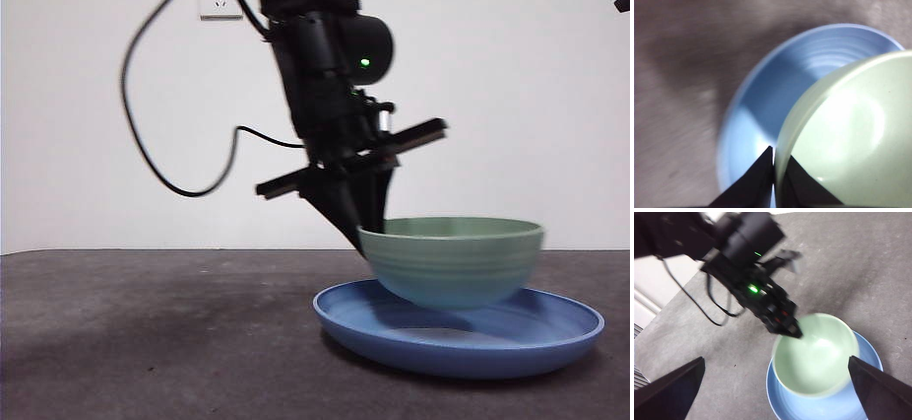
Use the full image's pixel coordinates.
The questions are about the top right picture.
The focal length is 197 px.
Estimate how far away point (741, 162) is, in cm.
16.7
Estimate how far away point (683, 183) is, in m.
0.167
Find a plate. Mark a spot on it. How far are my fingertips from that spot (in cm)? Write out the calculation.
Where the fingertips would meet: at (777, 151), depth ≈ 12.3 cm
Plate: at (764, 95), depth ≈ 16.3 cm
Ahead = object depth - fingertip depth = 16.3 - 12.3 = 4.0 cm
Right of the fingertips ≈ -1.1 cm
Down from the fingertips ≈ -3.7 cm
Straight-line distance = sqrt(ahead^2 + right^2 + down^2) = sqrt(4.0^2 + (-1.1)^2 + (-3.7)^2) = 5.6 cm
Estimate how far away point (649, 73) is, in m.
0.146
